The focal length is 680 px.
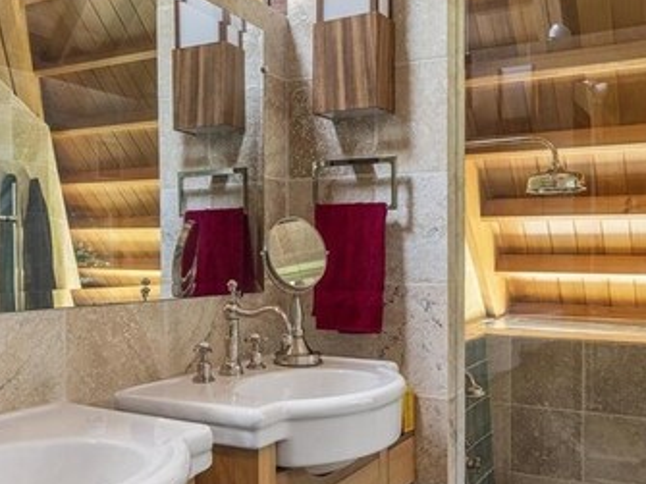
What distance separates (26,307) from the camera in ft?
4.27

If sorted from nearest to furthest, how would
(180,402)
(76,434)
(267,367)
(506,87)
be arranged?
(76,434), (180,402), (267,367), (506,87)

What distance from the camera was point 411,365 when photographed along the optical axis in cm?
199

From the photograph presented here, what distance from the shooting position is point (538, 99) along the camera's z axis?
7.99 feet

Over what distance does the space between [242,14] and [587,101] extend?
1261 millimetres

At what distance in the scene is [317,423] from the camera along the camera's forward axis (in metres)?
1.34

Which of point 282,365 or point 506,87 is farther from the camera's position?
point 506,87

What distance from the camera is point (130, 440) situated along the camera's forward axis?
1.03 m

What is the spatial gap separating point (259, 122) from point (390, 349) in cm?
77

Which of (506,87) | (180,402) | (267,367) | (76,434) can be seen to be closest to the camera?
(76,434)

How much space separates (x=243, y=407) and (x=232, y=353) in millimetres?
441

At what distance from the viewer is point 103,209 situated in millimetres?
1518

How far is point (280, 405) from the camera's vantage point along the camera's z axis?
129 centimetres

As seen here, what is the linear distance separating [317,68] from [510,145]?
2.57 feet

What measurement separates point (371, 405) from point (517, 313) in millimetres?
1307

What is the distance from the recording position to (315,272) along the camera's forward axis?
203cm

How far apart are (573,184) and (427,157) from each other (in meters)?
0.82

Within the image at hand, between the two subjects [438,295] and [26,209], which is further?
[438,295]

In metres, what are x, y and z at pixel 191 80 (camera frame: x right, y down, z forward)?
(-0.35, -0.43, 1.79)

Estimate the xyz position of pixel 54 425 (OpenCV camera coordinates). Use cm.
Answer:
(-46, 31, 114)

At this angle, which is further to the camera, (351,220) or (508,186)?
(508,186)

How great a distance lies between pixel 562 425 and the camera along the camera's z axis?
8.48ft

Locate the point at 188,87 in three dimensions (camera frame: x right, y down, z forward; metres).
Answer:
(-0.36, -0.40, 1.79)
